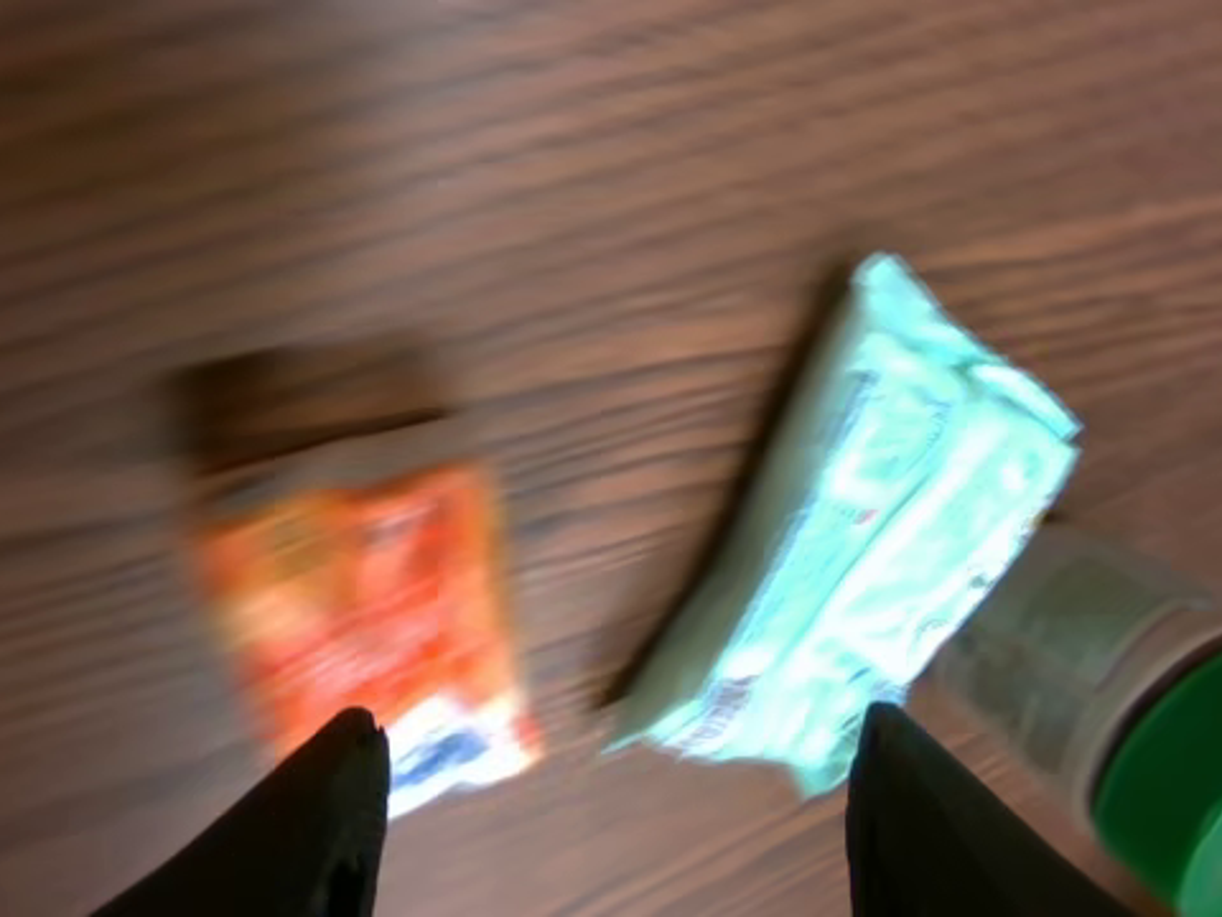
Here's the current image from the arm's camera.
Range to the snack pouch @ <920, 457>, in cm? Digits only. 17.1
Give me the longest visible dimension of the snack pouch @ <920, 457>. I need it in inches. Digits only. 4.5
